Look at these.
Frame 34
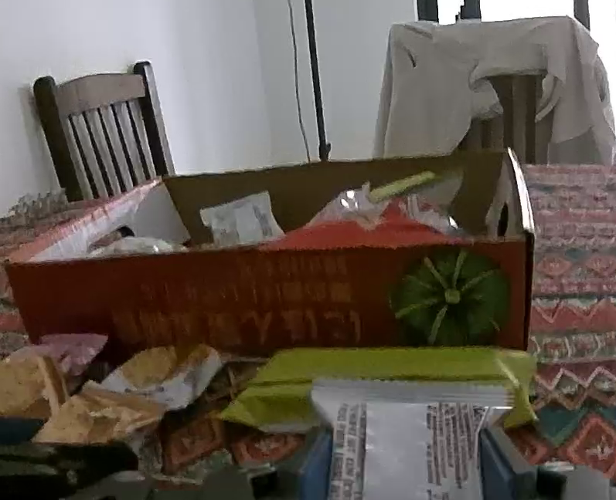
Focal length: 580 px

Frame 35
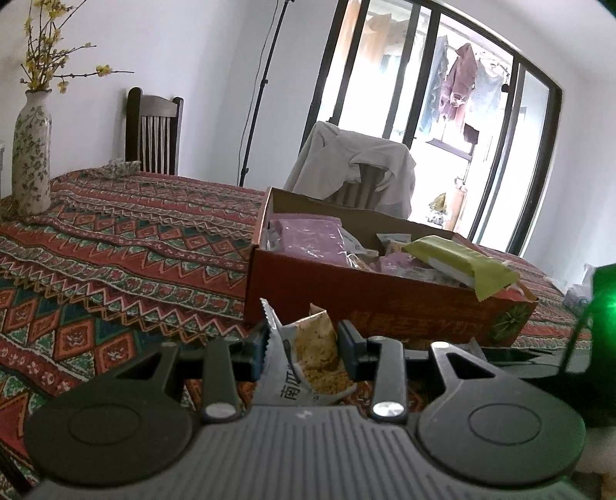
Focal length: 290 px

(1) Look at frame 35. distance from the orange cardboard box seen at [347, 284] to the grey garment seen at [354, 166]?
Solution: 1068 millimeters
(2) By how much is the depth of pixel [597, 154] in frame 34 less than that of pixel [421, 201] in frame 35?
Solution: 2627 millimeters
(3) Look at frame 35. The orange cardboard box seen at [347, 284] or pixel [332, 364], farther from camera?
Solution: the orange cardboard box seen at [347, 284]
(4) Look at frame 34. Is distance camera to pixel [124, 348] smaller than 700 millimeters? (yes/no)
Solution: yes
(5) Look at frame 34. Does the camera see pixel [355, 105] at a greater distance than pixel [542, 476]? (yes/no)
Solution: yes
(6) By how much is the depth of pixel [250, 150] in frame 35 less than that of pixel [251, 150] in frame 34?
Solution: 350 millimeters
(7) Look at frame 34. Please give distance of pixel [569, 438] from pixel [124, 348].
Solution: 257 millimeters
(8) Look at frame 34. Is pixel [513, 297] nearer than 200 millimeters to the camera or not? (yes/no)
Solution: no
